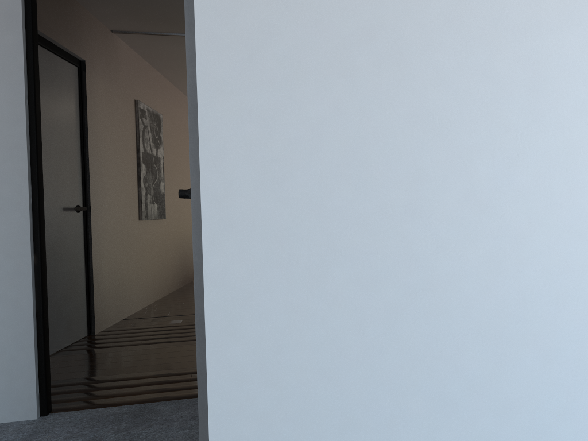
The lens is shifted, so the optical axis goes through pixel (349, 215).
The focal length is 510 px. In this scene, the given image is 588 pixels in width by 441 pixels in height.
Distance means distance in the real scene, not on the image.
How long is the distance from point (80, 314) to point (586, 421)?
3.67 meters

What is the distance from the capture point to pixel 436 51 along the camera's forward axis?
39.9 inches

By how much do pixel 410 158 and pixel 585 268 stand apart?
0.43 meters

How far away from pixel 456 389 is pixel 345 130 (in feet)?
1.86

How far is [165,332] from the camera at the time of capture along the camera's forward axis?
3.86 m

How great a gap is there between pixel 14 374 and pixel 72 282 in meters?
1.50

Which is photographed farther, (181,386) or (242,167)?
(181,386)

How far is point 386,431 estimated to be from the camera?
1.01m

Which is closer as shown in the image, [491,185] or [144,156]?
[491,185]

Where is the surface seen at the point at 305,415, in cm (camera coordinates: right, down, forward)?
(-9, 40, 100)

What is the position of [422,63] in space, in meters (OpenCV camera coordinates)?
(0.15, -0.30, 1.01)

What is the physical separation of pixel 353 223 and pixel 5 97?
203 centimetres

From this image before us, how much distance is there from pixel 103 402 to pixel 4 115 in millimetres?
1404

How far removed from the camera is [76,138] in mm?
3752

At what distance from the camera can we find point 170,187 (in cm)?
597

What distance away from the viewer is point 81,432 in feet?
6.93

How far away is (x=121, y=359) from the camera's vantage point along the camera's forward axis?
3.17 meters

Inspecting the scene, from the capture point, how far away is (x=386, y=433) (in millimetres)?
1014

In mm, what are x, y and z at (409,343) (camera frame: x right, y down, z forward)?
(121, 257, 1016)

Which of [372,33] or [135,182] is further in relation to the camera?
[135,182]

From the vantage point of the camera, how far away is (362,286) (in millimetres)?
1009

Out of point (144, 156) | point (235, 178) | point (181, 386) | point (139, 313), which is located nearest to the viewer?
point (235, 178)

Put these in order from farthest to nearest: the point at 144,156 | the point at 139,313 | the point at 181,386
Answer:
the point at 144,156 → the point at 139,313 → the point at 181,386
